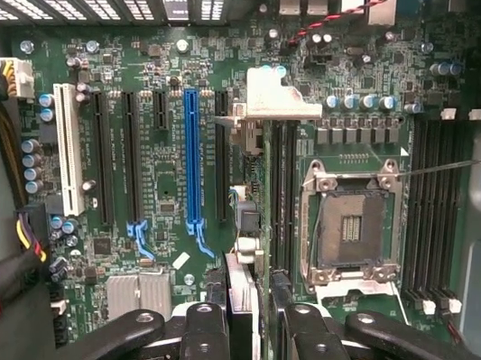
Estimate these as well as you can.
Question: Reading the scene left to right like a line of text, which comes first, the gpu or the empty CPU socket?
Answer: The gpu.

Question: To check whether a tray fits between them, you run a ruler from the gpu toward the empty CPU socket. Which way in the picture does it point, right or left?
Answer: Right.

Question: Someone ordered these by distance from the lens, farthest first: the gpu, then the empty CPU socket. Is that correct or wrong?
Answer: Wrong.

